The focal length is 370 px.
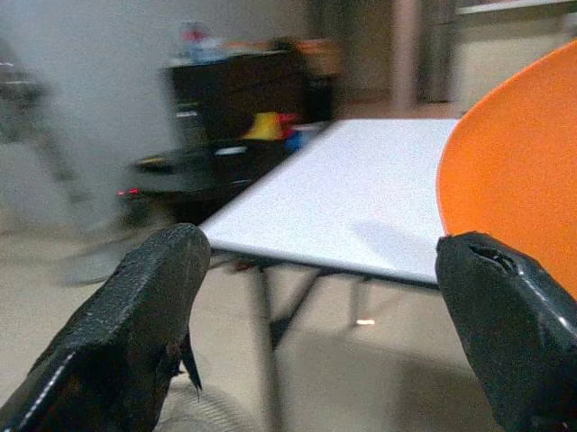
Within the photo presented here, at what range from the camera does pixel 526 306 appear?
6.5 cm

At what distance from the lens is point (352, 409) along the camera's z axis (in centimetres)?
90.0

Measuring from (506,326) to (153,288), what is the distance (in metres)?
0.067

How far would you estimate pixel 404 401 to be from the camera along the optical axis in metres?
0.907

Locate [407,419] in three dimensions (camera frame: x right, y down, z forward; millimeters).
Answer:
(267, 483, 871)

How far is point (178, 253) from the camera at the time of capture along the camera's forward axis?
0.081 m

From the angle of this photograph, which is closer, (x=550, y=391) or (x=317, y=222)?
(x=550, y=391)

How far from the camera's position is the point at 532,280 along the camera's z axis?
0.219 ft

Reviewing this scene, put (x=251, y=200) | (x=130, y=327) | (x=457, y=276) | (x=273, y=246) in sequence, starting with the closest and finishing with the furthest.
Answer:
(x=130, y=327) < (x=457, y=276) < (x=273, y=246) < (x=251, y=200)

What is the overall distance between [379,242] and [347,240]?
0.120 feet

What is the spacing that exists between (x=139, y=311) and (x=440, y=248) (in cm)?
7.8

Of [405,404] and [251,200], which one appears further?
[405,404]

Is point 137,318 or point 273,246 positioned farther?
point 273,246

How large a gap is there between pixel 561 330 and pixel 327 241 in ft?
1.243

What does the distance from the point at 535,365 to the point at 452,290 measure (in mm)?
28

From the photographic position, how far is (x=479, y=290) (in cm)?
7.8

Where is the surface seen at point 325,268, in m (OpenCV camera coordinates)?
(0.034, 0.057, 0.403)

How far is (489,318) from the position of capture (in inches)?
2.92

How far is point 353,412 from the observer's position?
2.933 ft

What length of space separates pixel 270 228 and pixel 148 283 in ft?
1.373

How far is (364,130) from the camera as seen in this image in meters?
0.882

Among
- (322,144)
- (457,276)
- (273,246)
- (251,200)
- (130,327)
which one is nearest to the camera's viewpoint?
(130,327)

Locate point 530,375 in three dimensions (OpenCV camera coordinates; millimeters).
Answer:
(41, 28, 64)
